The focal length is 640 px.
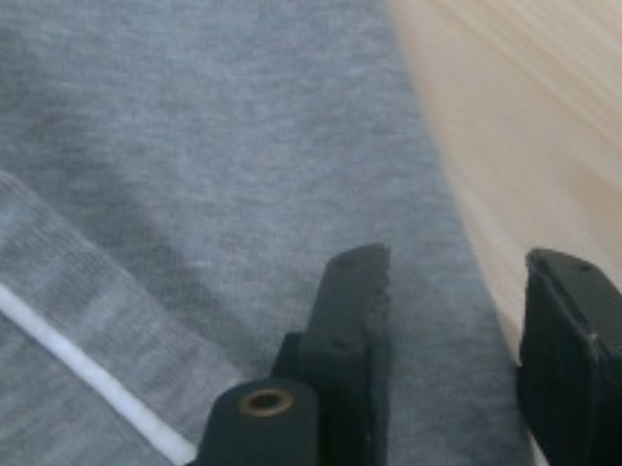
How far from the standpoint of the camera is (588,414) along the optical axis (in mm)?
69

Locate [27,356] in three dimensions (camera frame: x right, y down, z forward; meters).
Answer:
(-0.040, 0.018, 0.097)

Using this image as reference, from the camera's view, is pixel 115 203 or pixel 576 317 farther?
pixel 115 203

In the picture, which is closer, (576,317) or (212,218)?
(576,317)

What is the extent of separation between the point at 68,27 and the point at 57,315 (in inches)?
2.39

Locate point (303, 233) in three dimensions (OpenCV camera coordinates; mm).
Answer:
(-1, 0, 106)

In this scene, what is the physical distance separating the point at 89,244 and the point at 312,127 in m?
0.043

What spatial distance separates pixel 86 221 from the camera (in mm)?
108

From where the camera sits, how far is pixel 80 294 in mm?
99

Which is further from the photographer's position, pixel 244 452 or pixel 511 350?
pixel 511 350

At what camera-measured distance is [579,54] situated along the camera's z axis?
14.1cm

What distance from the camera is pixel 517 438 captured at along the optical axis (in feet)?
0.292

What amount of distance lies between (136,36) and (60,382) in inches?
2.72

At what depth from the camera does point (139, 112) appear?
0.120 m

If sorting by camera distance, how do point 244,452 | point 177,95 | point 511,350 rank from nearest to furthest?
point 244,452 → point 511,350 → point 177,95

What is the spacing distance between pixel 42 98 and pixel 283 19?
4.7 cm

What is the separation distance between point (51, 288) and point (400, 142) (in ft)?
0.201

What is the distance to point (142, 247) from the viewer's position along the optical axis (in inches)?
4.13

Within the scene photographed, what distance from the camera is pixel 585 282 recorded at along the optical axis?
8.3 centimetres

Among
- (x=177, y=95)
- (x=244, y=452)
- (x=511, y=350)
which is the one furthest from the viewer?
(x=177, y=95)

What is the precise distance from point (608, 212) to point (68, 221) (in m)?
0.101

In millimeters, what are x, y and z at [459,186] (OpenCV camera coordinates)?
(30, -9, 126)

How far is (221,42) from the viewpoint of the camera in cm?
13.0
